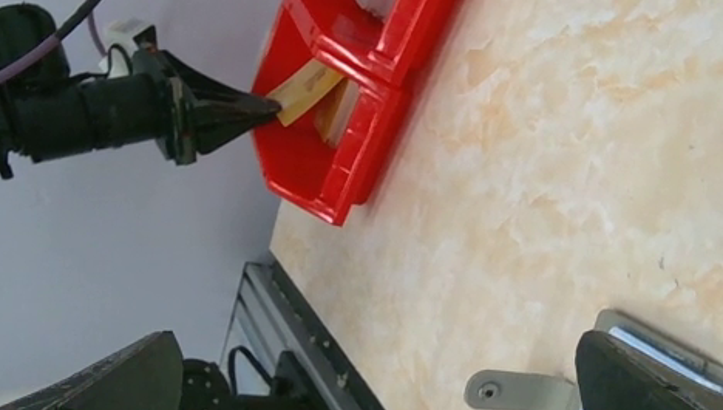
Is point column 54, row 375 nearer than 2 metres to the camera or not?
Yes.
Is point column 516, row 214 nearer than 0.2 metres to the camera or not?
No.
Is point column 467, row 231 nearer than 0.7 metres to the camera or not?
Yes.
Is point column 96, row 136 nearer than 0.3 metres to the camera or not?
No.
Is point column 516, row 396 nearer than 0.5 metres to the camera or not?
Yes.
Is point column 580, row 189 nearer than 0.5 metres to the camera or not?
Yes.
